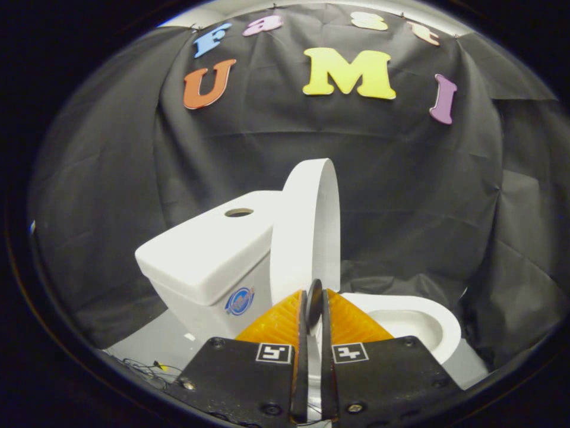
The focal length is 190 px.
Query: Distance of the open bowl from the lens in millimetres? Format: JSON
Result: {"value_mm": 354}
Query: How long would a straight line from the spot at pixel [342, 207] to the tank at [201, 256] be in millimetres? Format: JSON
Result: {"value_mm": 795}
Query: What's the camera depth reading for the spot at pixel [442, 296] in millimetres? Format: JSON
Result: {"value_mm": 746}
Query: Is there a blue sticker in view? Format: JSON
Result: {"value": true}
